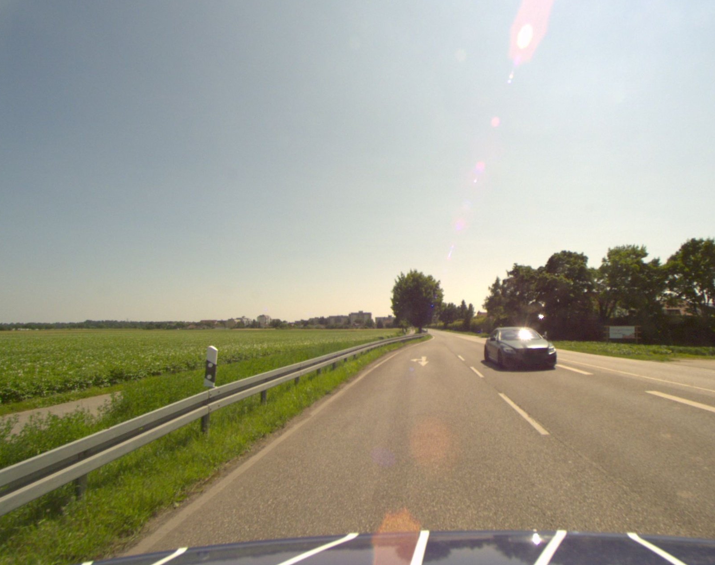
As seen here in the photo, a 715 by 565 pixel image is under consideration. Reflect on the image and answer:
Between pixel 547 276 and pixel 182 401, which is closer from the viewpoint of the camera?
pixel 182 401

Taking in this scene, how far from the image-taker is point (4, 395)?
1172 centimetres

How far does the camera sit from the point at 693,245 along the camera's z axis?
4965 centimetres

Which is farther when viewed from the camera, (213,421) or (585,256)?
(585,256)

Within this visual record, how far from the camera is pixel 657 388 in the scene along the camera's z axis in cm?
845

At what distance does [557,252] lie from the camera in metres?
54.0

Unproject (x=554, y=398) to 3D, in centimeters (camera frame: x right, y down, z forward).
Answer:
(432, 249, 799)

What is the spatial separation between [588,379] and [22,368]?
20552 mm

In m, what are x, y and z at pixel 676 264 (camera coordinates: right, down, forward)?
(43.82, -2.74, 49.31)

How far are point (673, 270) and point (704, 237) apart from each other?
5.73 m

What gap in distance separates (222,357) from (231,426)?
54.1 feet

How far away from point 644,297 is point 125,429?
2265 inches

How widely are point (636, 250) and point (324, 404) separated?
5756 centimetres

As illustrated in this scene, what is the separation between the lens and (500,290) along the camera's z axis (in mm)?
54620

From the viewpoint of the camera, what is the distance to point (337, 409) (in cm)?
822

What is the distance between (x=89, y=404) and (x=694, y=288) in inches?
2694

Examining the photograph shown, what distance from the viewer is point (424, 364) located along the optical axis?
1685cm

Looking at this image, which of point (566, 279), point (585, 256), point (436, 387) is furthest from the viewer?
point (585, 256)

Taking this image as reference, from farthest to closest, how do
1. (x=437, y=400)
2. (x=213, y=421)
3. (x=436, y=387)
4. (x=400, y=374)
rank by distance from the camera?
(x=400, y=374) > (x=436, y=387) > (x=437, y=400) > (x=213, y=421)

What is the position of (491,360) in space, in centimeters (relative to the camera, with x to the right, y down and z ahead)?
(525, 296, 1467)

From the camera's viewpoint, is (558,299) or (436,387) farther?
(558,299)

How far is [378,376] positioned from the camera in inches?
527

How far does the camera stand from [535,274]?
51.0m
